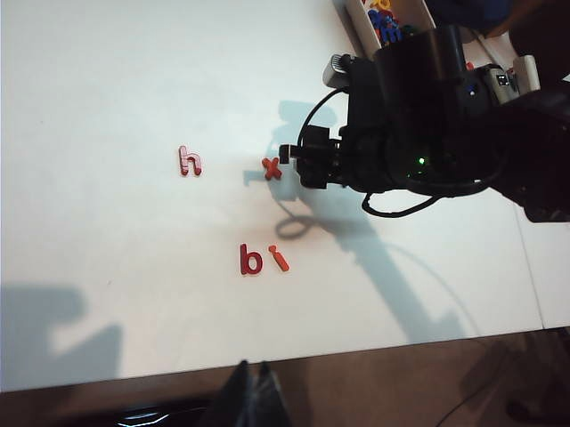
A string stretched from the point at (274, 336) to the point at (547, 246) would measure 47.4 centimeters.
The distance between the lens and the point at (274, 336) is 41.8 centimeters.
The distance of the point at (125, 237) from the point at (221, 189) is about 11.0 centimeters.
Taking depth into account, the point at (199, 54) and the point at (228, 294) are 28.1 centimeters apart.
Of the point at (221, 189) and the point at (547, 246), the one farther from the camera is the point at (547, 246).
